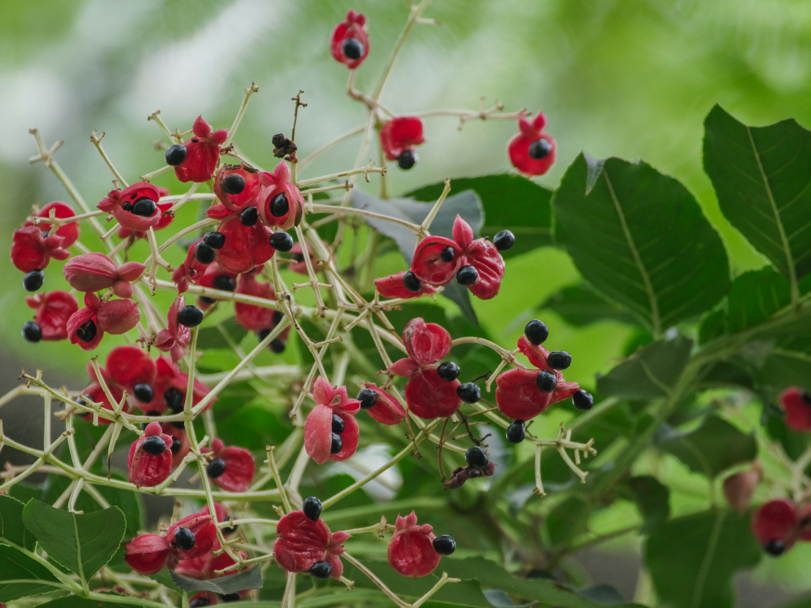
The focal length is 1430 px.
What would you say the width of the red seed pod near (307, 543) is? Use millimetres. around 10 mm
What's the distance to the red seed pod near (307, 543) from the camera position? Use millimetres. around 260 mm
